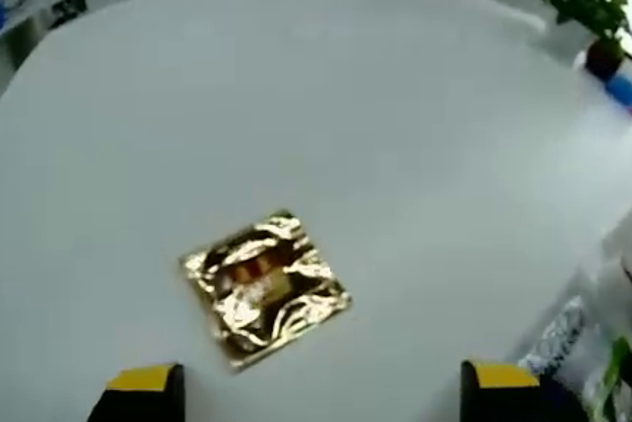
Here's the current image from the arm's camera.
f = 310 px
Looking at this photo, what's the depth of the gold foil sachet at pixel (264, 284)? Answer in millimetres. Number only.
144

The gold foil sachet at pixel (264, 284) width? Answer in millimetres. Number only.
61

